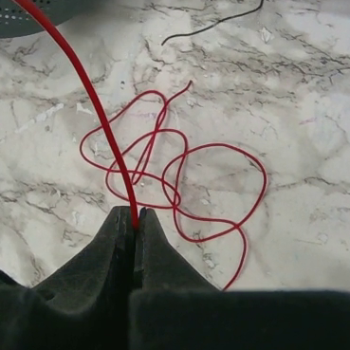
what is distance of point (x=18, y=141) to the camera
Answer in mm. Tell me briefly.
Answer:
Approximately 373 millimetres.
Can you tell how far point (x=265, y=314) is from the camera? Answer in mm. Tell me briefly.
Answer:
Close to 33 millimetres.
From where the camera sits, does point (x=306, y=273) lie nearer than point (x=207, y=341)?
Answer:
No.
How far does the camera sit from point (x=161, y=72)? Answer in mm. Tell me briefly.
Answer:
313 millimetres from the camera.
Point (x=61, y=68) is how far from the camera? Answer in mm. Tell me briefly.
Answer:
I'd estimate 350 millimetres.
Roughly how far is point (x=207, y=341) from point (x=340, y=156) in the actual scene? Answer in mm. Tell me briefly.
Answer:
Roughly 259 millimetres in a straight line.
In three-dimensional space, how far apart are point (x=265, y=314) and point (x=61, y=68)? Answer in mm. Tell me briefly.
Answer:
roughly 349 millimetres
